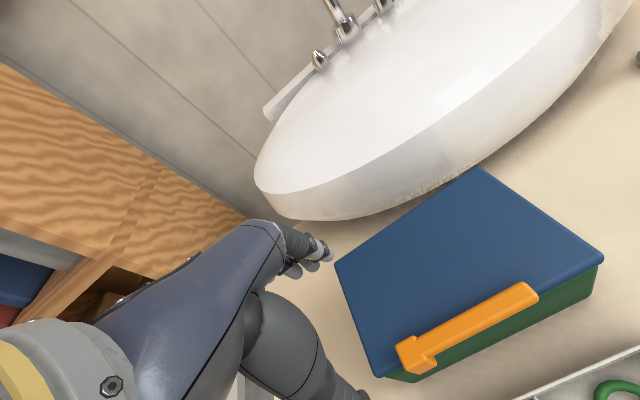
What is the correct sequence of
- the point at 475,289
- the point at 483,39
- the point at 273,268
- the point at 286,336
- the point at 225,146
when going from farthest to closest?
the point at 225,146
the point at 483,39
the point at 475,289
the point at 273,268
the point at 286,336

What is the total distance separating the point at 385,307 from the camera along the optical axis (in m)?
0.269

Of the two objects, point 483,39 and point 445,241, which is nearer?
point 445,241

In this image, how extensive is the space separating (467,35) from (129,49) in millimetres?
911

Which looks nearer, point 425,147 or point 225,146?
point 425,147

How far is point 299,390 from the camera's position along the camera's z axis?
0.310ft

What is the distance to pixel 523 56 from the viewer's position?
0.939ft

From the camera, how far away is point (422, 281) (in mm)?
260

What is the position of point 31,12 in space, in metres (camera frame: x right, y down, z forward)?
(-0.765, -0.497, 0.660)

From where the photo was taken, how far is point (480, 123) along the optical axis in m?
0.318

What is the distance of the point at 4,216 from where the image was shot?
16.73 inches

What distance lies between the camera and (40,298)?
0.693m

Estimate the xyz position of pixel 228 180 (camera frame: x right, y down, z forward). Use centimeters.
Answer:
(-40.5, -8.6, 110.1)

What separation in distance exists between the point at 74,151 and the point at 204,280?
2.552 feet

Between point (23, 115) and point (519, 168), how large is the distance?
3.240 feet

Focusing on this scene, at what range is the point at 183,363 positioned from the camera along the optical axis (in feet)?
0.204

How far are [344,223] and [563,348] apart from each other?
1.130 feet

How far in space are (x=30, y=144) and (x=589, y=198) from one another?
3.203 ft

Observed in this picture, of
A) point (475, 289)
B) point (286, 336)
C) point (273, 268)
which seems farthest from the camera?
point (475, 289)

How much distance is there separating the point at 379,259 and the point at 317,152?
19.3 centimetres

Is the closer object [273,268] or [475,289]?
[273,268]

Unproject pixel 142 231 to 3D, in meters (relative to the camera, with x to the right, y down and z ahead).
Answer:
(-0.441, 0.078, 0.619)

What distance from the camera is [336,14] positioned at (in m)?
0.554
